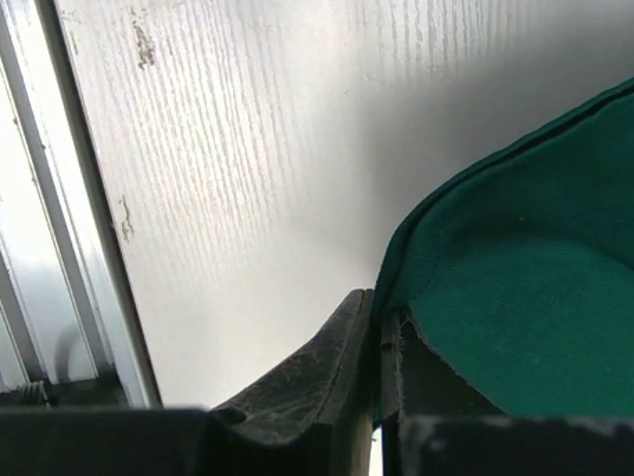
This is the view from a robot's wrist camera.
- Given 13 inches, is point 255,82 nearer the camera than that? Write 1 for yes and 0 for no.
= 1
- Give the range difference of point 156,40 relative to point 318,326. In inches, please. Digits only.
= -1.5
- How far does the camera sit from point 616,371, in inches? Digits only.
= 10.3
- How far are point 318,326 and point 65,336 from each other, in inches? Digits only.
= 4.3
